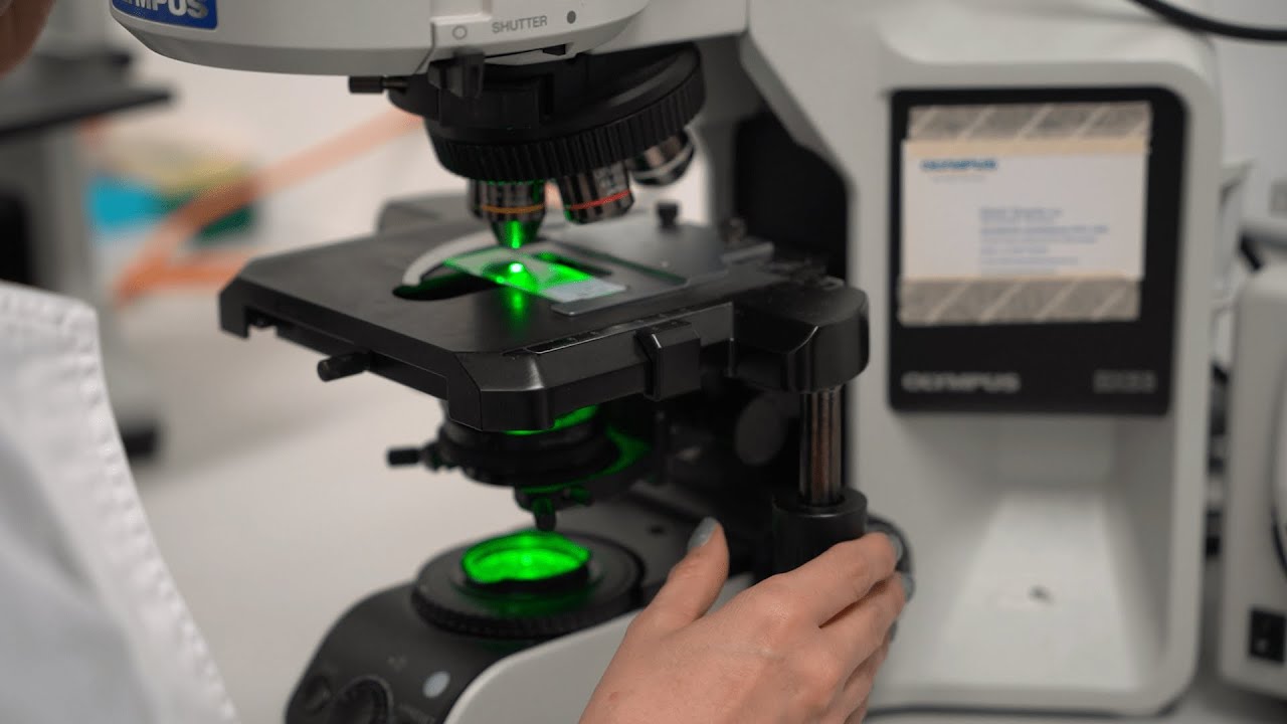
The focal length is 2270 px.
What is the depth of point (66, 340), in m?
0.606
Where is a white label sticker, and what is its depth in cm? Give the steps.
Pixel: (1024, 214)
Opposite edges: (902, 247), (1144, 181)
Span in pixels = sqrt((1144 - 902)^2 + (247 - 181)^2) = 251 px
Actual span ≈ 8.6 cm
Depth = focal length * actual span / span in pixels = 2270 * 8.6 / 251 = 77.8 cm
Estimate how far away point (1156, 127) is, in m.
0.763
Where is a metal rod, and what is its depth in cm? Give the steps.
Pixel: (821, 447)
Opposite edges: (820, 504), (821, 390)
Span in pixels = sqrt((821 - 820)^2 + (504 - 390)^2) = 114 px
Actual span ≈ 3.6 cm
Depth = focal length * actual span / span in pixels = 2270 * 3.6 / 114 = 71.7 cm
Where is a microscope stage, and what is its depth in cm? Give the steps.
Pixel: (560, 338)
Opposite edges: (220, 312), (864, 328)
Span in pixels = sqrt((864 - 220)^2 + (328 - 312)^2) = 644 px
Actual span ≈ 20.1 cm
Depth = focal length * actual span / span in pixels = 2270 * 20.1 / 644 = 70.8 cm
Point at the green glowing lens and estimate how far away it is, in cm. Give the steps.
Pixel: (523, 558)
Opposite edges: (461, 564), (588, 551)
Span in pixels = sqrt((588 - 461)^2 + (564 - 551)^2) = 128 px
Actual span ≈ 4.5 cm
Depth = focal length * actual span / span in pixels = 2270 * 4.5 / 128 = 79.8 cm
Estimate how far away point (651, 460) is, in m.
0.769
